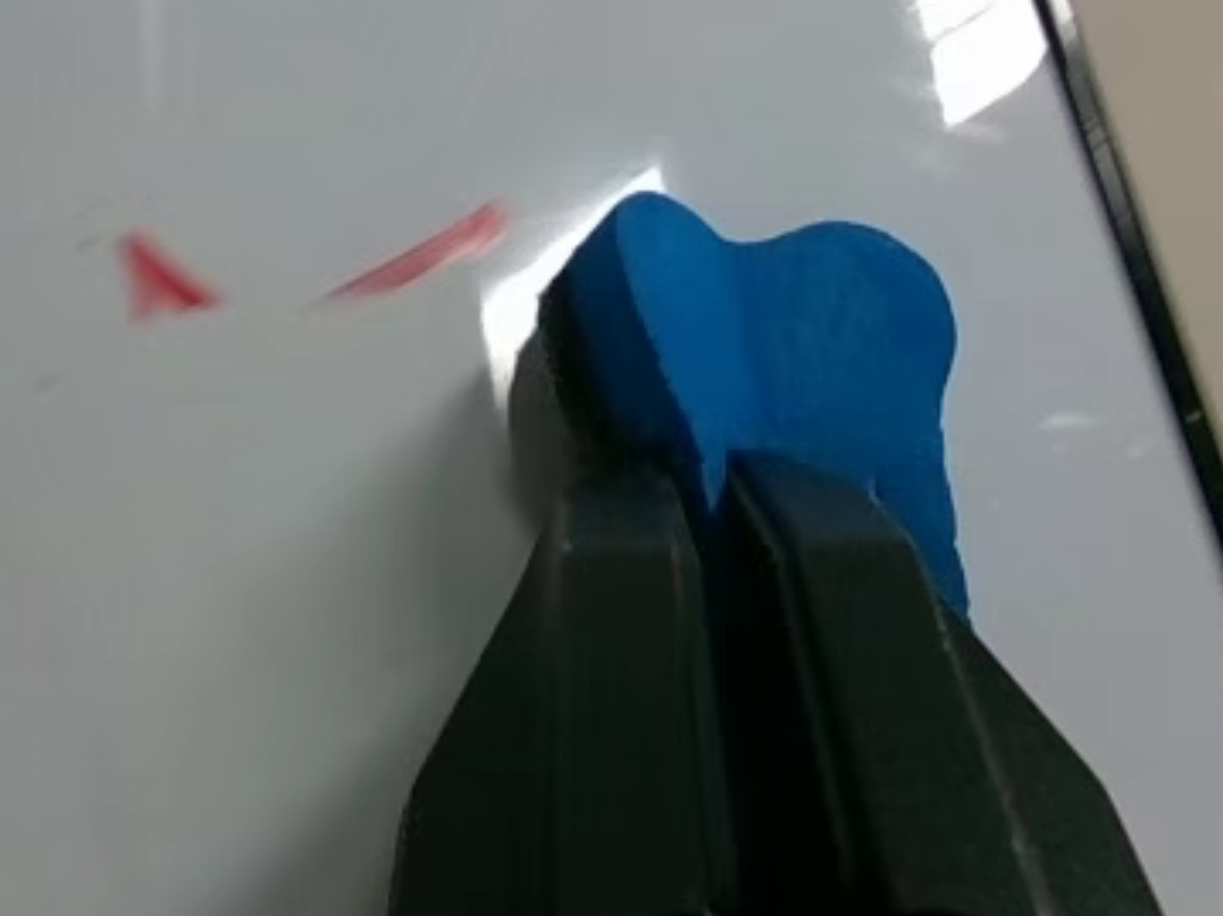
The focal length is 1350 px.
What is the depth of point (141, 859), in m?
0.093
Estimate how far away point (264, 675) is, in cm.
10.0
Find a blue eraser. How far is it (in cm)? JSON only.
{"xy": [802, 345], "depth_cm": 11.3}
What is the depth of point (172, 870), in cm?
9.3
